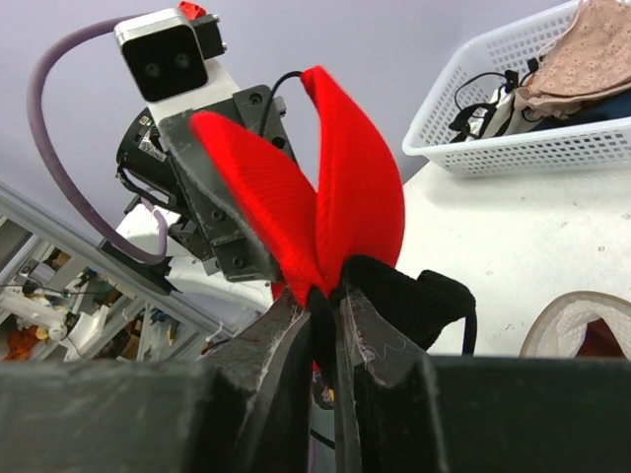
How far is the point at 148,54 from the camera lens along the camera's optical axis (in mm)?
232

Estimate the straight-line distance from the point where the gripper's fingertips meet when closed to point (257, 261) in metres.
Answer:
0.108

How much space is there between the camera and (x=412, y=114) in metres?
0.760

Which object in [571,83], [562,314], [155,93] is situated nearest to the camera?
[155,93]

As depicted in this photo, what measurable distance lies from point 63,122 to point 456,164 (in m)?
0.567

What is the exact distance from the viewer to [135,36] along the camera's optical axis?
8.79 inches

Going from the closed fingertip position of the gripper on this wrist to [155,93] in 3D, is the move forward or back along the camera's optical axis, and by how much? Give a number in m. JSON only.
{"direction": "forward", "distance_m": 0.100}

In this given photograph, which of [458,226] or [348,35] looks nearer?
[458,226]

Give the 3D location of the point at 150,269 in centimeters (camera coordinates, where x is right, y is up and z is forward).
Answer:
(-22.5, -4.5, 59.4)

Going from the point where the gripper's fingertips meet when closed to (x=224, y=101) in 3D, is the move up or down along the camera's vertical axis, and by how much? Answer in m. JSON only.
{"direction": "up", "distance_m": 0.096}

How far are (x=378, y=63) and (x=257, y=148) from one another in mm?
624

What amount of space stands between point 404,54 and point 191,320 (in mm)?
618

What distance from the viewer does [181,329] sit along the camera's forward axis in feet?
3.361

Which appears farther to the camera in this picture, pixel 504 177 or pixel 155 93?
pixel 504 177

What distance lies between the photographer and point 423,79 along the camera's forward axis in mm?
735

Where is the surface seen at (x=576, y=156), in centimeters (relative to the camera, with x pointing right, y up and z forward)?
(31.1, 9.6, 49.4)

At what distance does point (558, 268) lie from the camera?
470mm

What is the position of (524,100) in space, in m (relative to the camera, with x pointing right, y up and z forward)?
(0.265, 0.173, 0.529)

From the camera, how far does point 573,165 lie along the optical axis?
51.8 centimetres

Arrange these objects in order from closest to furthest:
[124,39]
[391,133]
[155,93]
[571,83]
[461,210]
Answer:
[124,39]
[155,93]
[571,83]
[461,210]
[391,133]

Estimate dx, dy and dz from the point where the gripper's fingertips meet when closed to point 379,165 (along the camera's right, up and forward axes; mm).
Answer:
(22, 46, 17)

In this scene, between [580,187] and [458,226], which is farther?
[458,226]

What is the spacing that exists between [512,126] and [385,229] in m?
0.495

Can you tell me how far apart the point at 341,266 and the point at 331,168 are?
0.109 feet

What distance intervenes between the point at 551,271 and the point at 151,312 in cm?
106.2

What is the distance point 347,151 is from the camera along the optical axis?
0.499 ft

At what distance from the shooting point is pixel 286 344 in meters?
0.087
